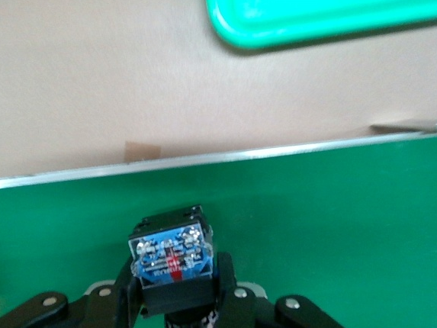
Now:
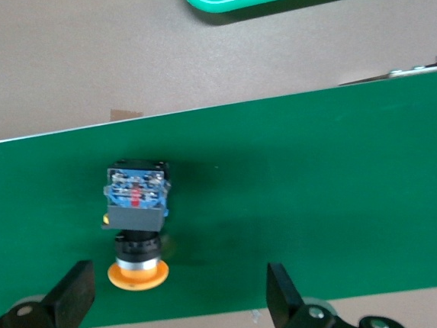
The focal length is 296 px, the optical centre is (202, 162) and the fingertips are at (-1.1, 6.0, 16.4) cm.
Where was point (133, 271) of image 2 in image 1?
out of view
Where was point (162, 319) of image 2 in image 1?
out of view
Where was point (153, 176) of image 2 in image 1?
[188, 233]
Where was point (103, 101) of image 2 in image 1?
[117, 132]
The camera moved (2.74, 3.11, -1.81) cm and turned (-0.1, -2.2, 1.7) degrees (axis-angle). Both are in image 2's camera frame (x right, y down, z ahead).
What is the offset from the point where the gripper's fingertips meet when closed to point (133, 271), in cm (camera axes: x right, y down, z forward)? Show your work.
Match in image 1: out of view, so can't triangulate
Depth by eye: about 17.7 cm
Right of the camera = (x - centre x) * depth / focal length = (133 - 202) * 17.7 / 296 = -4.1 cm
Down from the camera = (y - centre y) * depth / focal length = (271 - 162) * 17.7 / 296 = 6.5 cm
From the fingertips = (right, down, depth) - fingertips = (-4.1, 6.5, 17.7) - (-1.1, 6.0, 16.4) = (-3.0, 0.5, 1.3) cm
Between the fingers? maybe
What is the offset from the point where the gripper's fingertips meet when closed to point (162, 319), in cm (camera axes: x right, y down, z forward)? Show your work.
Match in image 1: out of view, so can't triangulate
Depth by eye: about 21.5 cm
Right of the camera = (x - centre x) * depth / focal length = (162 - 202) * 21.5 / 296 = -2.9 cm
Down from the camera = (y - centre y) * depth / focal length = (319 - 162) * 21.5 / 296 = 11.4 cm
From the fingertips = (right, down, depth) - fingertips = (-2.9, 11.4, 21.5) - (-1.1, 6.0, 16.4) = (-1.8, 5.4, 5.1) cm
Between the fingers? no
